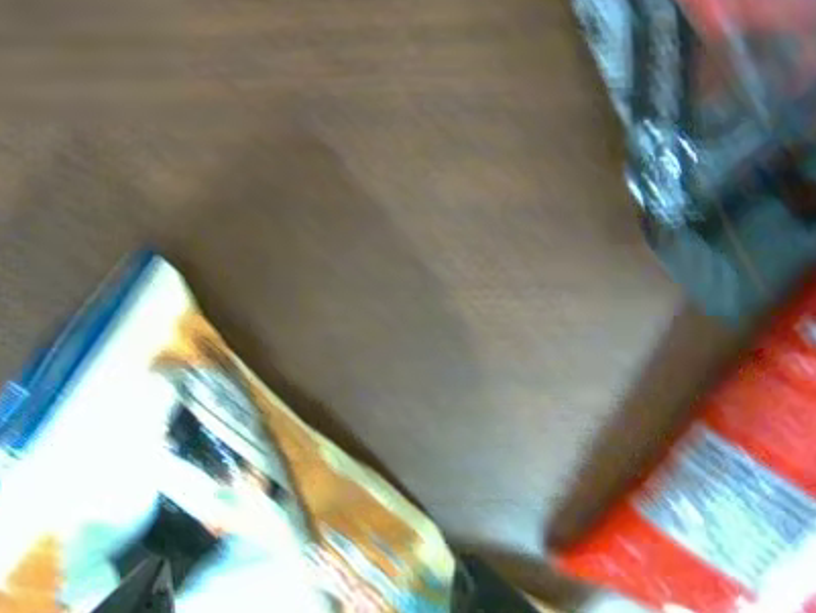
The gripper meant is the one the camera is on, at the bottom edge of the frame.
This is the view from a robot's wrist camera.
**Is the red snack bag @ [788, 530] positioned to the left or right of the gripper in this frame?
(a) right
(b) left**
(a) right

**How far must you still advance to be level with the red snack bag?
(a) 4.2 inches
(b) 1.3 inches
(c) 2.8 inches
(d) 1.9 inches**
(c) 2.8 inches

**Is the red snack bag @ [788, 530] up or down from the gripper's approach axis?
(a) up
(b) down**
(b) down

